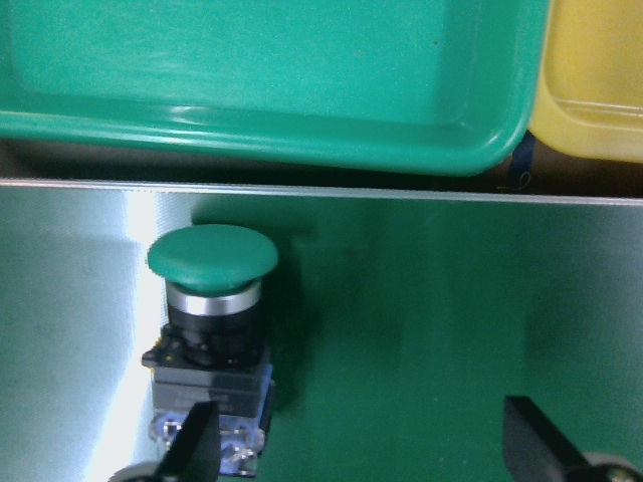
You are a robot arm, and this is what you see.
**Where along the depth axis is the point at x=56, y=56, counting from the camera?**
21.3 centimeters

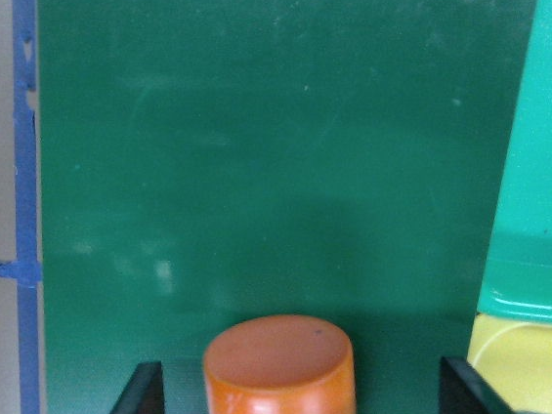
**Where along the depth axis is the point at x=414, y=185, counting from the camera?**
14.9 centimeters

